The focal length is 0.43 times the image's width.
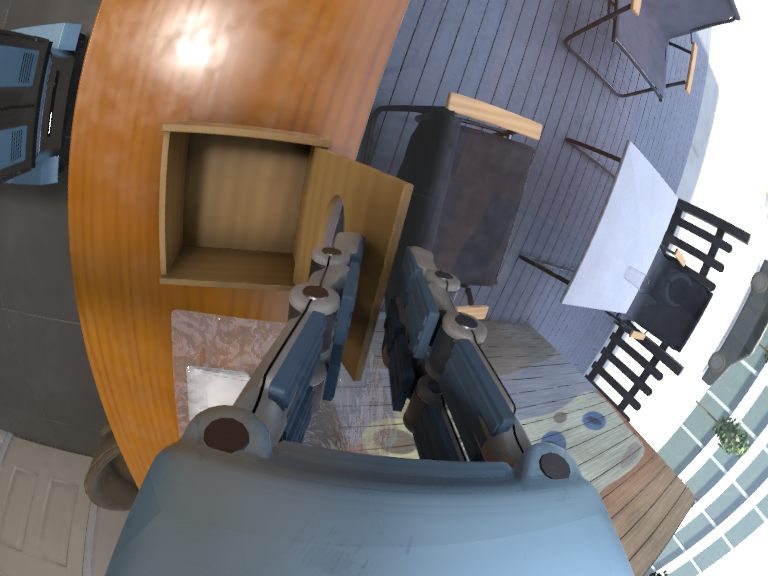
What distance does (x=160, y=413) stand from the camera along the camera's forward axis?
0.360 meters

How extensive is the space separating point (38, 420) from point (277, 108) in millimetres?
2422

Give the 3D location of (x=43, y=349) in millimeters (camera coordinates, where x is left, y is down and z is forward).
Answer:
(1674, 302, 982)

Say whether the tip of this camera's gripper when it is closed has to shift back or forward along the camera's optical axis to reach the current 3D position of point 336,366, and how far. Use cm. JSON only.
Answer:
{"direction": "back", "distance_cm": 3.7}

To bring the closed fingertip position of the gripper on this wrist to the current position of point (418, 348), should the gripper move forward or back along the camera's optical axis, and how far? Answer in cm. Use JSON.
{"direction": "back", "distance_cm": 4.0}

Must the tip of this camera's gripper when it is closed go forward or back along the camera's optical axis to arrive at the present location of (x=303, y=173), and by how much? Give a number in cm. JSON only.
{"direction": "forward", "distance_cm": 13.3}

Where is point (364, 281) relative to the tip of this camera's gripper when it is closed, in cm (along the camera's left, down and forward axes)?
(0.6, -1.0, 1.4)

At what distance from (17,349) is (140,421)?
163.1 centimetres

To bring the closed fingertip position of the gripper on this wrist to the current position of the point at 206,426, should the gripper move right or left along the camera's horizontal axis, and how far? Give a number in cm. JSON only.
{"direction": "left", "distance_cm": 2.5}

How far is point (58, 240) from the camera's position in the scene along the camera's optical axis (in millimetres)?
843

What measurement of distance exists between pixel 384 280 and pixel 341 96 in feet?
0.669

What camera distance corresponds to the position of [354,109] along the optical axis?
0.887 feet

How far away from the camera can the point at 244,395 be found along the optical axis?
0.061m

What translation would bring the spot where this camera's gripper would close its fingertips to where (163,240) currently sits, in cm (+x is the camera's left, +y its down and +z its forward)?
(16.2, -4.3, 6.1)

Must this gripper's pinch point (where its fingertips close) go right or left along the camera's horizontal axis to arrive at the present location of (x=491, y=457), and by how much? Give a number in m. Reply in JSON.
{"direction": "right", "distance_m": 0.029}

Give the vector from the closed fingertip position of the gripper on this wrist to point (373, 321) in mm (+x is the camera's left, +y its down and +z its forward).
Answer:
(1, 10, 13)

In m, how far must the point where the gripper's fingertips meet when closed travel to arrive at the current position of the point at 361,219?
0.044

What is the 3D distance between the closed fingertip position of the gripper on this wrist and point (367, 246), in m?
0.029

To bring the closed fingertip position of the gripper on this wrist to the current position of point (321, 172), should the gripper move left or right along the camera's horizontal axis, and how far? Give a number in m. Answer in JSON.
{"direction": "left", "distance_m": 0.037}

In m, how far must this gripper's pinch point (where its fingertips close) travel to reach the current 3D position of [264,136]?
0.142
